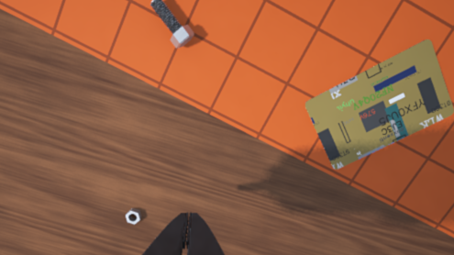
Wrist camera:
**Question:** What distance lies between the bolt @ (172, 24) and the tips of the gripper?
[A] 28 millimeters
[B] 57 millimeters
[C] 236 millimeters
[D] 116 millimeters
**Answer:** D

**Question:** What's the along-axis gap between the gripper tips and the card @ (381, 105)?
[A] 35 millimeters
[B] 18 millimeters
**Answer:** A

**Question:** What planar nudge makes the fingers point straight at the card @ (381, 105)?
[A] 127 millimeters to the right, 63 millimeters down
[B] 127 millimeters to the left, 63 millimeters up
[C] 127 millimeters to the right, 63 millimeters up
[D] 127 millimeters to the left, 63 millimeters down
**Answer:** C

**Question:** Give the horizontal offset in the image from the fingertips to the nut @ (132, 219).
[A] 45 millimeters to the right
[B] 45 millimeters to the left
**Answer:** B

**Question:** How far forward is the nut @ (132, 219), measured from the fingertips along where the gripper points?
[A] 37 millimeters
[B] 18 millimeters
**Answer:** A

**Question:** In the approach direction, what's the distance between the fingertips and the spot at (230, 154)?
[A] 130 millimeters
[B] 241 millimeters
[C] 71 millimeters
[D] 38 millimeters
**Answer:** D

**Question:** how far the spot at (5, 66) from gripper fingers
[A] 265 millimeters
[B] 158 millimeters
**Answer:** B

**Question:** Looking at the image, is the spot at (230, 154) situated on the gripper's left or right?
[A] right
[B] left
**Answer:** A

